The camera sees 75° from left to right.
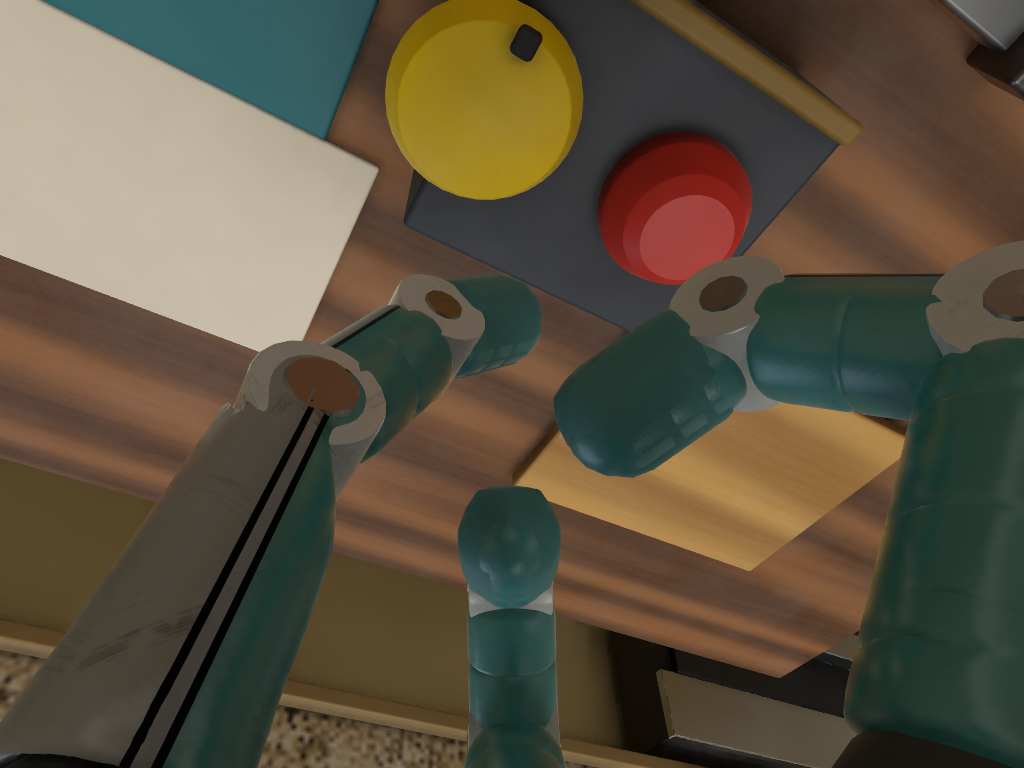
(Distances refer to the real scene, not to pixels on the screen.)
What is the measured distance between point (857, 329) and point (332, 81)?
0.19m

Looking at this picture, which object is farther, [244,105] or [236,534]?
[244,105]

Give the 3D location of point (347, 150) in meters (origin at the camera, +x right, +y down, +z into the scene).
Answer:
(-0.057, -0.081, 0.231)

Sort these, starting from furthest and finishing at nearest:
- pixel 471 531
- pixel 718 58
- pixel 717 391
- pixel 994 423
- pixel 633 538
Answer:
pixel 633 538
pixel 718 58
pixel 471 531
pixel 717 391
pixel 994 423

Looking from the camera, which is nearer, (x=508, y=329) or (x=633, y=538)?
(x=508, y=329)

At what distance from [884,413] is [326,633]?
553 millimetres

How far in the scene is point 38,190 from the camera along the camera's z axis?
23.5 cm

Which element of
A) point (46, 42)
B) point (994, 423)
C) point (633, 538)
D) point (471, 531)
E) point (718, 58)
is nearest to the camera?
point (994, 423)

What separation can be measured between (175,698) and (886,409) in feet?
0.26

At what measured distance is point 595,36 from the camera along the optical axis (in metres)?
0.17

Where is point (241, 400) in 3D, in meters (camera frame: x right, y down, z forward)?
(-0.032, 0.002, 0.080)

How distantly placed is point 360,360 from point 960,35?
23.2 centimetres

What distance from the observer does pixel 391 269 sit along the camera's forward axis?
26.3cm

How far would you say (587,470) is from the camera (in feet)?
1.07

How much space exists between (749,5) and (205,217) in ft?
0.65

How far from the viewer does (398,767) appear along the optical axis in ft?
1.54

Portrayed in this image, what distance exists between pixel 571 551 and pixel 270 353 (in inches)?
12.87

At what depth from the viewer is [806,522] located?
14.17 inches

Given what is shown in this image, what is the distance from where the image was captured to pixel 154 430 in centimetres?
31.5

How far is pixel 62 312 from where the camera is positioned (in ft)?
0.89

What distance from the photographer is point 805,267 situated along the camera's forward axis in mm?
268

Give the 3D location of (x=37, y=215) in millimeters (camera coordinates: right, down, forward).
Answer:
(-171, -61, 241)

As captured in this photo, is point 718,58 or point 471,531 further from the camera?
point 718,58
